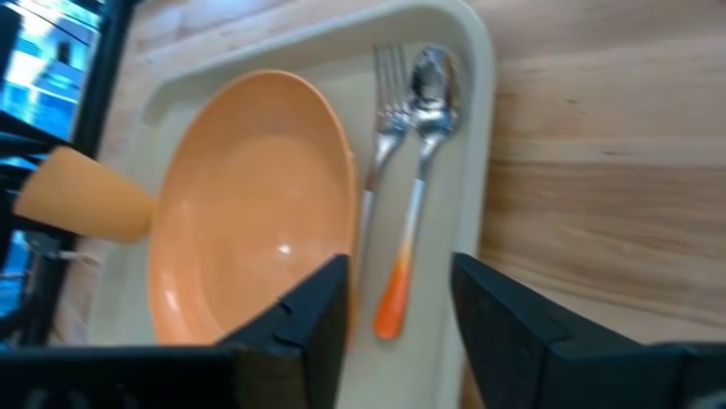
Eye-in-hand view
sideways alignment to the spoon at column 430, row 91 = Right: 3 cm
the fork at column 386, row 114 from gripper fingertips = 17 cm
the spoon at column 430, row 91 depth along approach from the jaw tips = 15 cm
